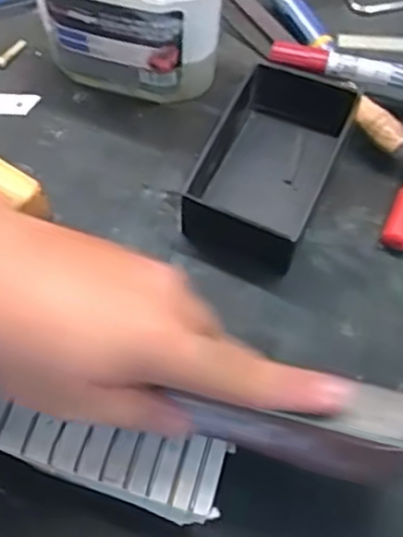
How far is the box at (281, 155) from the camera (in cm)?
45.4
